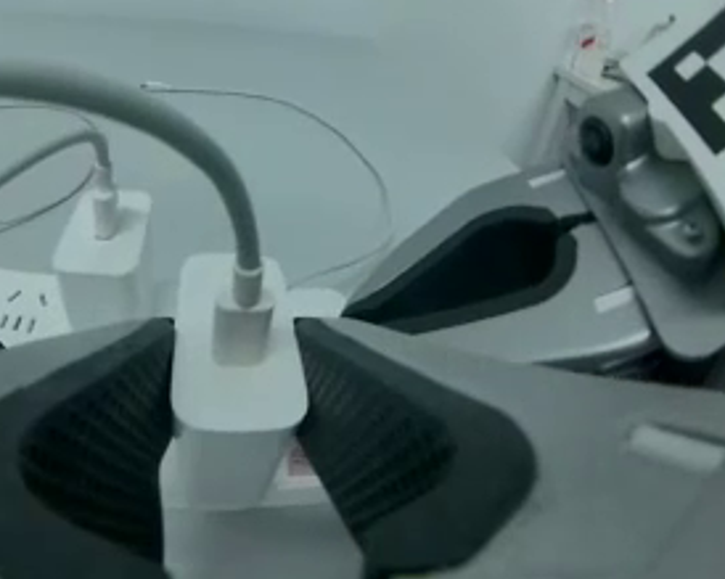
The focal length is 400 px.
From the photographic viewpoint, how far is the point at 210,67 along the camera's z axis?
1.599 feet

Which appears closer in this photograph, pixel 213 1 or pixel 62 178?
pixel 62 178

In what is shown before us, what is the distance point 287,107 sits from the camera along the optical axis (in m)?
0.434

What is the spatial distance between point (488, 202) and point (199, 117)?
1.046 feet

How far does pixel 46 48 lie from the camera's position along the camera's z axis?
1.312 feet

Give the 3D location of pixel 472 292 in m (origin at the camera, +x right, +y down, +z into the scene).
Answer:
(0.048, 0.002, 0.188)

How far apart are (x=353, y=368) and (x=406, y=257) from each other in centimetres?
9.1

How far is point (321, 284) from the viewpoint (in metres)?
0.253

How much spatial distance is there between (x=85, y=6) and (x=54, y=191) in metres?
0.896

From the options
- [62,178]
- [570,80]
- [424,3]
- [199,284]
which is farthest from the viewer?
[570,80]

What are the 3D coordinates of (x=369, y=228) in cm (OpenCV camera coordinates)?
(0.6, -4.4, 30.4)

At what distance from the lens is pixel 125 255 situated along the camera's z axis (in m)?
0.115

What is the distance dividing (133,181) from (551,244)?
27.4 cm

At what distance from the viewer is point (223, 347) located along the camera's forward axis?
102mm

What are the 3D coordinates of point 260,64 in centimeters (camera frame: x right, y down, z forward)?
(-14.6, -34.3, 53.6)

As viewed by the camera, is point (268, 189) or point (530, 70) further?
point (530, 70)

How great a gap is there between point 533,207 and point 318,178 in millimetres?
211

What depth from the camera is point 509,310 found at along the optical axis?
0.478 feet

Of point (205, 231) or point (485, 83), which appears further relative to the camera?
point (485, 83)

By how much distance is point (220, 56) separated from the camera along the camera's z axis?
0.533m

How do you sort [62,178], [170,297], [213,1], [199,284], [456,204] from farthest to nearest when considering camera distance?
1. [213,1]
2. [62,178]
3. [170,297]
4. [456,204]
5. [199,284]

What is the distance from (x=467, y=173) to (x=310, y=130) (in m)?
0.168

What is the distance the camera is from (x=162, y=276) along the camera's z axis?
8.55 inches
